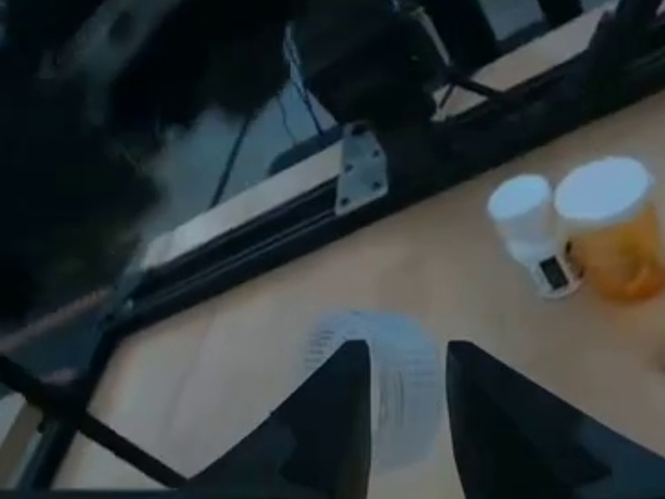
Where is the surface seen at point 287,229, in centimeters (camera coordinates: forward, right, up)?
(55.2, -4.1, 1.8)

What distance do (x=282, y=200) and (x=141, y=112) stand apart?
479 millimetres

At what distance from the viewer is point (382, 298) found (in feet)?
1.400

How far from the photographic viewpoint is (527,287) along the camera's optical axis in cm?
35.6

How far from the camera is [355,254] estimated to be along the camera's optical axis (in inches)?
19.20

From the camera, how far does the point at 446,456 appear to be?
11.90 inches

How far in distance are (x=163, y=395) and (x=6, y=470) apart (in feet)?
0.808

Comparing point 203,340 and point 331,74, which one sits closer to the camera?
point 331,74

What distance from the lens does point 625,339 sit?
29.2 centimetres

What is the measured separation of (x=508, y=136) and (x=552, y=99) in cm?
4.1

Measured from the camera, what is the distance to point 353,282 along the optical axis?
0.461m

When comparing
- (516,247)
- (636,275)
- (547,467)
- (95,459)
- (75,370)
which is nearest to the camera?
(547,467)

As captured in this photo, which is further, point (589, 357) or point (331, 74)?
point (331, 74)

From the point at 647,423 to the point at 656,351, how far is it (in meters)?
0.039

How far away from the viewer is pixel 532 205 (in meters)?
0.303

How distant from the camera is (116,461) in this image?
46.5 cm

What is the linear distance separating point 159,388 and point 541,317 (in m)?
0.328

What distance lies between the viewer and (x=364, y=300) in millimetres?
438

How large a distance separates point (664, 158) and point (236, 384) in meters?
0.336

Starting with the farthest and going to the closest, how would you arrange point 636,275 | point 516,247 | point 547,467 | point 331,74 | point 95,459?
point 95,459 > point 331,74 > point 516,247 > point 636,275 > point 547,467

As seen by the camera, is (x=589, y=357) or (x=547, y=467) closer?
(x=547, y=467)

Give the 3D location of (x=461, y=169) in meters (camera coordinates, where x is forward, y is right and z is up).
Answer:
(0.472, 0.103, 0.064)

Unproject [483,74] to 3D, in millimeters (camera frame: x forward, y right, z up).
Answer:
(593, 152, 176)
